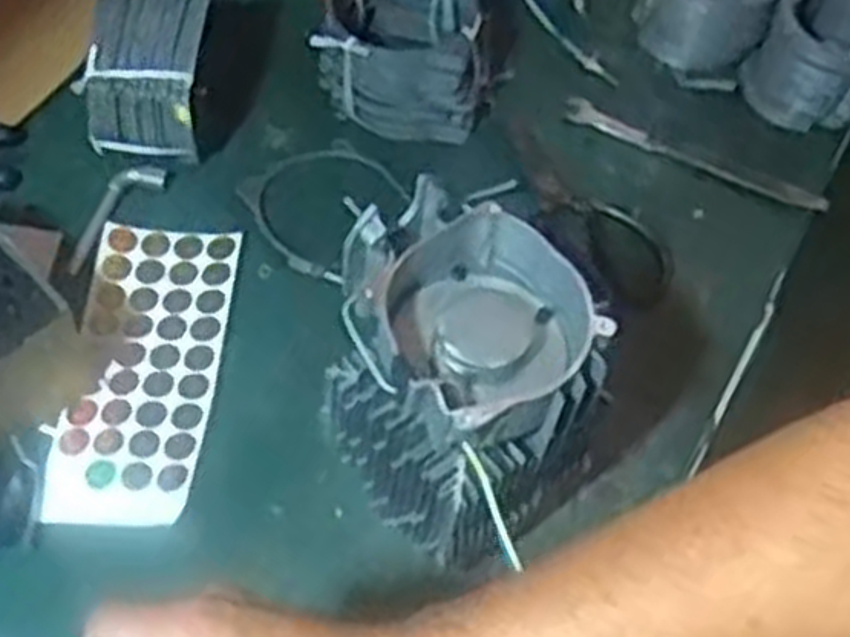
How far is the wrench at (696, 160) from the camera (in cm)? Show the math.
Opposite edges: (564, 106), (824, 211)
Real span parallel to the image plane ≈ 21.7 cm
Span in pixels = √((824 − 564)² + (211 − 106)²) = 280 px
Focal length ≈ 1180 px
Depth = focal length × real span ÷ span in pixels = 1180 × 21.7 ÷ 280 = 91.5 cm
